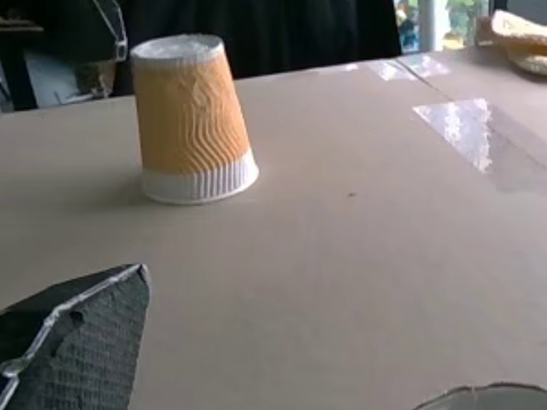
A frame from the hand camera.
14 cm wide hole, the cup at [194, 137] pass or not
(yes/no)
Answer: yes
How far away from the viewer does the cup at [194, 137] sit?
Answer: 40.7 cm
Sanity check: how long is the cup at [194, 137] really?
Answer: 9.6 cm
